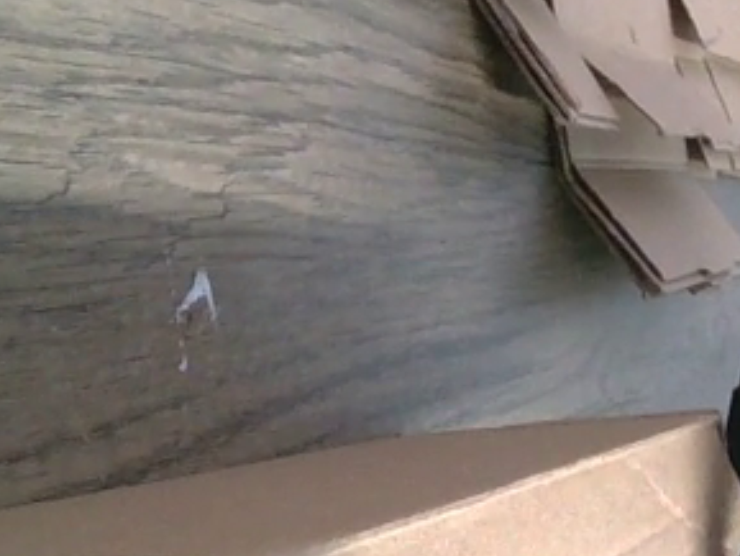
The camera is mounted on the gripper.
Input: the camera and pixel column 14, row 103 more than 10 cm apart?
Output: yes
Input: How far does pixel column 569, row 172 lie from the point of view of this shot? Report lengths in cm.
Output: Looks like 40.3 cm.
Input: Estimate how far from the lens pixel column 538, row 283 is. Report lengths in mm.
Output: I'd say 377 mm.
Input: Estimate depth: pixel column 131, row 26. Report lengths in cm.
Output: Roughly 21.4 cm from the viewpoint.
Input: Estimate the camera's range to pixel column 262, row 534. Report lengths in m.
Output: Roughly 0.107 m.
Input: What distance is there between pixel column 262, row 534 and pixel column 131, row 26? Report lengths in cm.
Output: Roughly 13.9 cm.
